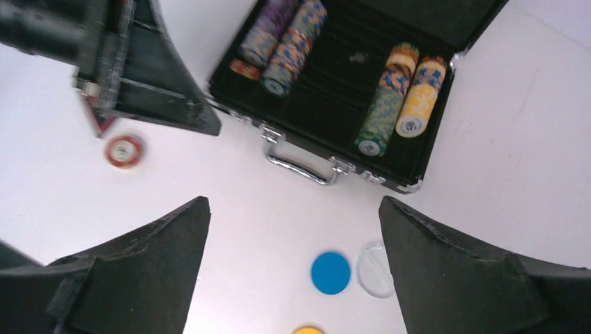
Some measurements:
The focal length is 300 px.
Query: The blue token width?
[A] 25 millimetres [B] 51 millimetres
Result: [B] 51 millimetres
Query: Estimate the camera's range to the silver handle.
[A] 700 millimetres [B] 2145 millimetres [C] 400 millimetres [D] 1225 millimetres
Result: [C] 400 millimetres
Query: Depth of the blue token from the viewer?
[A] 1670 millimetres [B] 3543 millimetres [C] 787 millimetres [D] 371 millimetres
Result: [D] 371 millimetres
